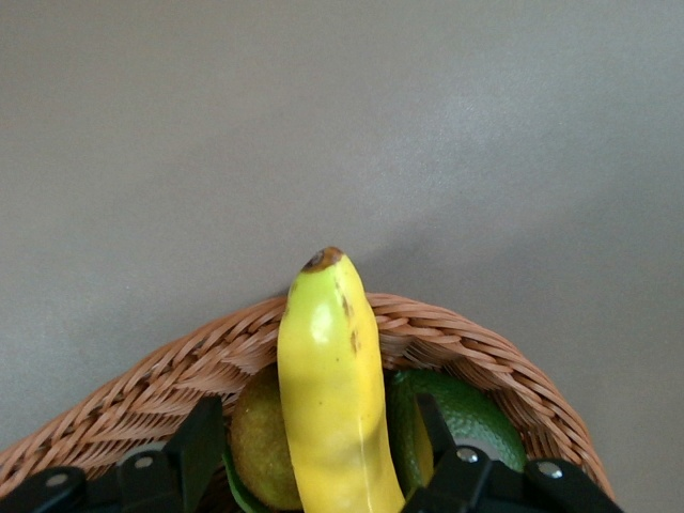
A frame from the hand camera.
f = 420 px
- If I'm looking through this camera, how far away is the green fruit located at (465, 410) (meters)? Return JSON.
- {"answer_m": 0.184}
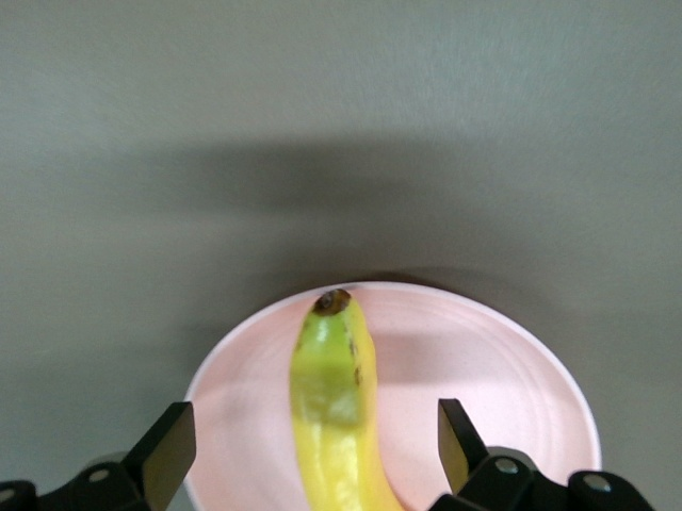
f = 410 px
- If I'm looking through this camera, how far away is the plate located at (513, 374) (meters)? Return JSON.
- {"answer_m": 0.197}
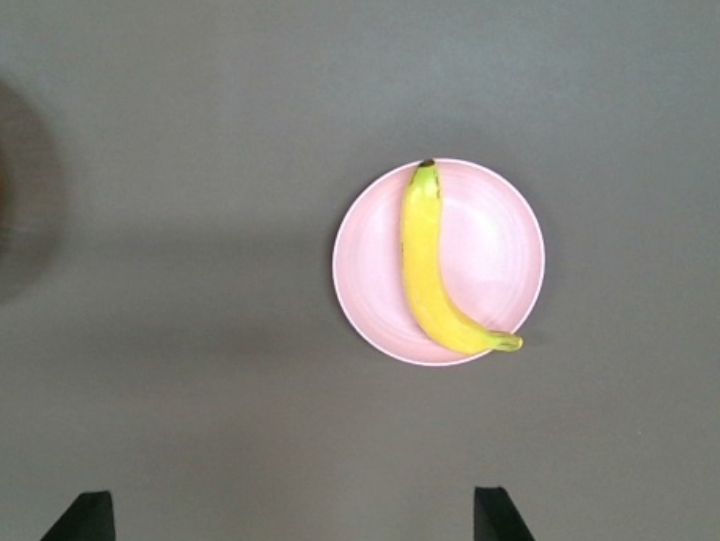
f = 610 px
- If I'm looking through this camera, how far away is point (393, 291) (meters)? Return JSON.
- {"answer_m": 0.602}
